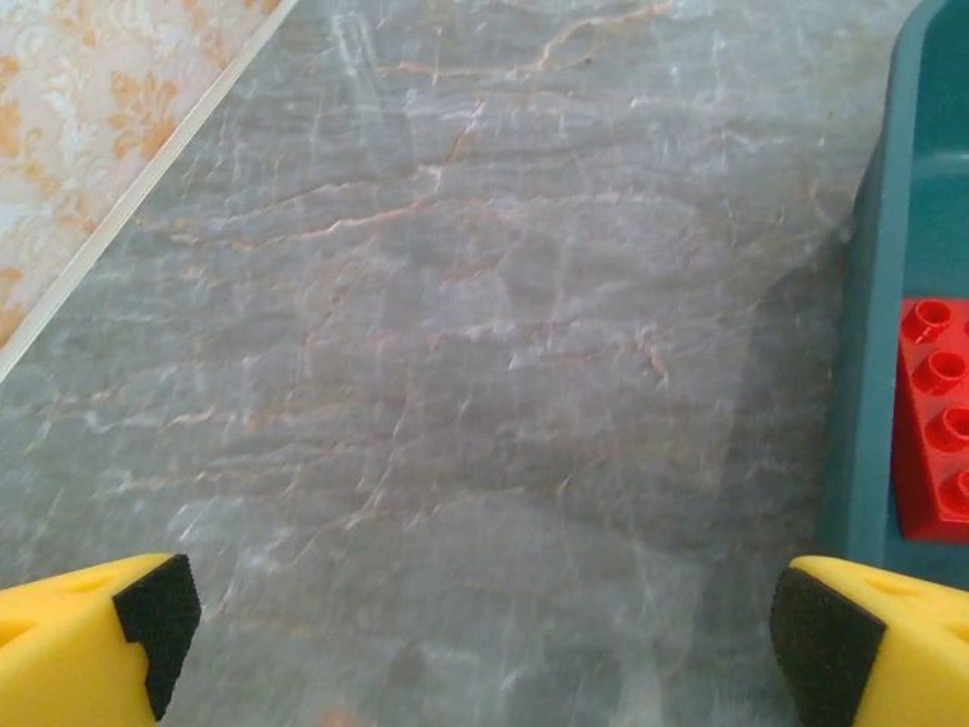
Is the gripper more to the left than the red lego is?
Yes
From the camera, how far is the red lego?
Estimated at 5.8 inches.
